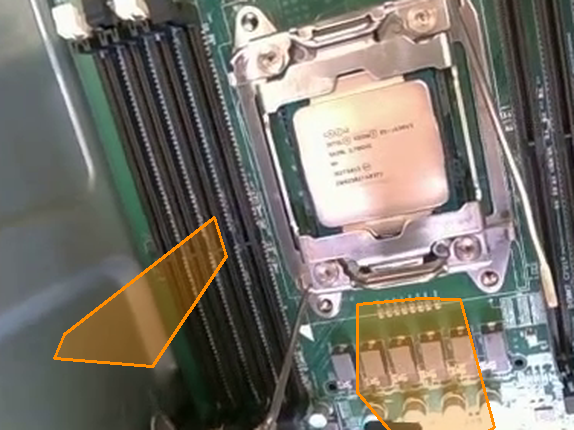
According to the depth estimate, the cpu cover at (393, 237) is 186 mm from the camera.
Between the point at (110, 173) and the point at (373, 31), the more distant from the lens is the point at (110, 173).
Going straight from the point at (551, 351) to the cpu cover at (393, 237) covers 66 mm.
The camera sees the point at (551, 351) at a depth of 187 mm.
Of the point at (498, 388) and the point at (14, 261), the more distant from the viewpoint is the point at (498, 388).
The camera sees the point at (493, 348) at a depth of 187 mm.
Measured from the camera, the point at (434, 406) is 204 mm away.
